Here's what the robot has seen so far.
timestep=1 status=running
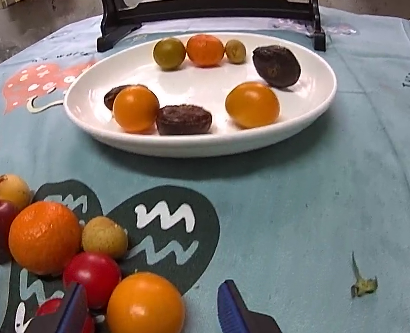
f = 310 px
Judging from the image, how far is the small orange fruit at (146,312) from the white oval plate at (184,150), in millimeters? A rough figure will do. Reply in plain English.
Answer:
Best guess: 107 mm.
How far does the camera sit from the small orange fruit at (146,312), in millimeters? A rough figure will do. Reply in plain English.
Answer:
Depth: 118 mm.
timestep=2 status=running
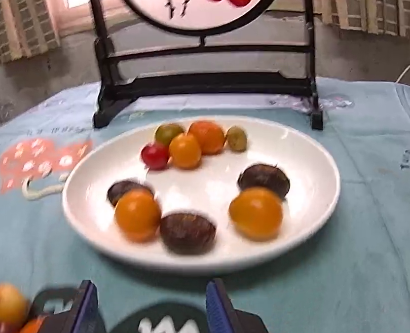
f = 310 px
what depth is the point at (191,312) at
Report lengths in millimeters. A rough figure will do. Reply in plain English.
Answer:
Its depth is about 188 mm.
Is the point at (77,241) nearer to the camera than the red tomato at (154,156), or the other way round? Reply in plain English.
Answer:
The point at (77,241), it seems.
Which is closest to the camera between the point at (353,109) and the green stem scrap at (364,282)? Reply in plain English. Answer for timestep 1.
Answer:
Should be the green stem scrap at (364,282).
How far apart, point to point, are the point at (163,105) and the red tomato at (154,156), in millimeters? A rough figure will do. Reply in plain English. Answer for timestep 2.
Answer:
approx 228 mm
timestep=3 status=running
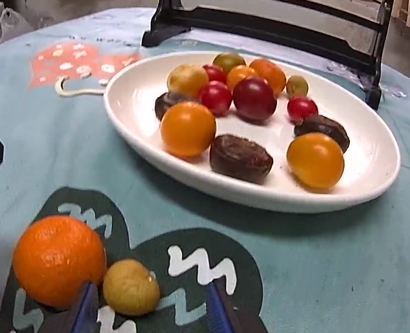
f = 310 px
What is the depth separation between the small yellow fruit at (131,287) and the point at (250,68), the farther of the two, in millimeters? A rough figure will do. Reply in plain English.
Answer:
The point at (250,68) sits 176 mm further back.
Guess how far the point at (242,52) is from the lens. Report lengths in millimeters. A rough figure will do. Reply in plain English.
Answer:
Roughly 462 mm.
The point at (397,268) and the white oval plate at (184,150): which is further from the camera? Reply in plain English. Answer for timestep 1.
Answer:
The white oval plate at (184,150) lies farther out.
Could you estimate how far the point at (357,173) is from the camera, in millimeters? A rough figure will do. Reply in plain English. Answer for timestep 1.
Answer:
That's 207 mm.
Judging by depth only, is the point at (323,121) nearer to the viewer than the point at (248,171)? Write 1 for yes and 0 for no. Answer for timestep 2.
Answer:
0
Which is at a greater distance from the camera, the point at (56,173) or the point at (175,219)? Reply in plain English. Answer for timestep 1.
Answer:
I think the point at (56,173).
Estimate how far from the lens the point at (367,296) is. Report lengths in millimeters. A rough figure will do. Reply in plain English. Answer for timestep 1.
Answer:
137 mm.
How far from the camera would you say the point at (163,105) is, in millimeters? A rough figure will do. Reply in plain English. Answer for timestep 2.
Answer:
Close to 538 mm.
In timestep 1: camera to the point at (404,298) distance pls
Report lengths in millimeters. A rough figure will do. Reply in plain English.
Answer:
About 132 mm from the camera.
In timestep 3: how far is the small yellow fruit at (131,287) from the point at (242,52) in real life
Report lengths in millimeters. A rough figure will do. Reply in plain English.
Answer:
approx 416 mm
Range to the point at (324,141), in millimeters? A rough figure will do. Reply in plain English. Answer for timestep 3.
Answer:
Approximately 199 mm.
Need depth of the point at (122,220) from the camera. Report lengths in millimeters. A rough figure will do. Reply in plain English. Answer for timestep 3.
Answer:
That's 179 mm.
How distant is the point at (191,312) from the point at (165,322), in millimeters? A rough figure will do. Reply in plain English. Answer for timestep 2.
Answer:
Around 18 mm, point to point.
